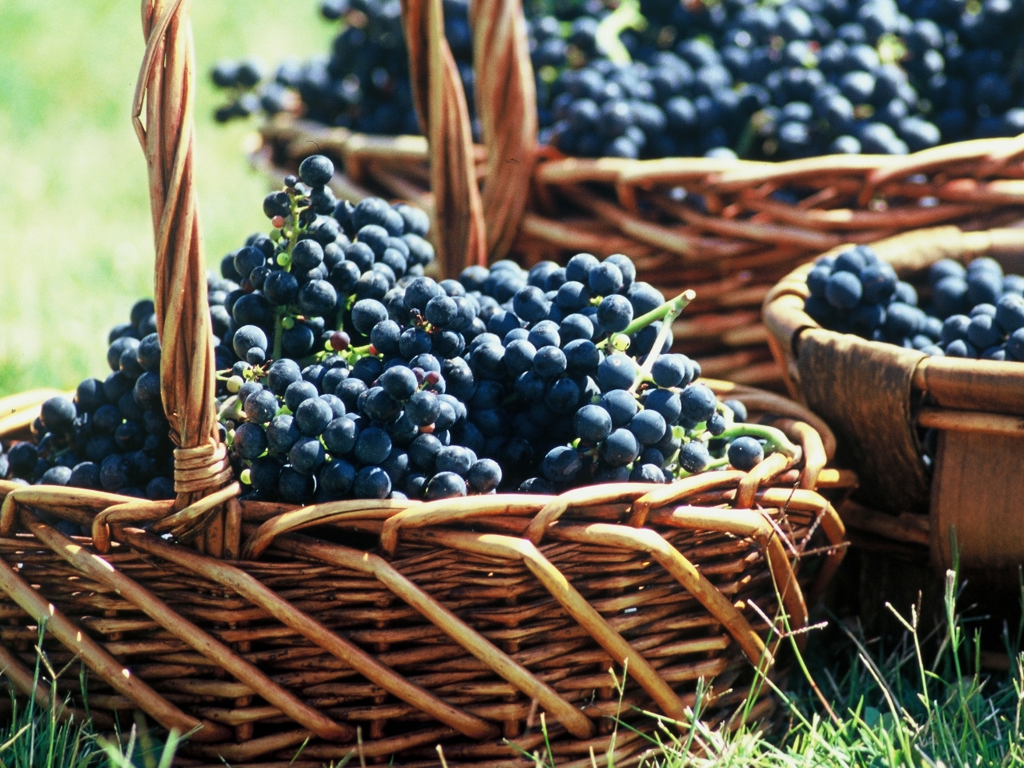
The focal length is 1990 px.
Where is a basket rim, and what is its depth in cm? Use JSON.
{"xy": [805, 166], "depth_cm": 93.9}
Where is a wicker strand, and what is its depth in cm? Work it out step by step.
Position in the image: (309, 629)
Endpoints: (120, 529), (492, 735)
Size in the image = sqrt((492 - 120)^2 + (735 - 529)^2) = 425 px
Real size: about 15.1 cm
Distance from the camera = focal length * real size / size in the image = 1990 * 15.1 / 425 = 70.7 cm
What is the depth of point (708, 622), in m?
0.751
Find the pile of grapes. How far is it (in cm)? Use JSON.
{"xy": [756, 50], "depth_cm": 111.8}
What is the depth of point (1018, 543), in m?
0.779
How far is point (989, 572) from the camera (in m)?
0.791
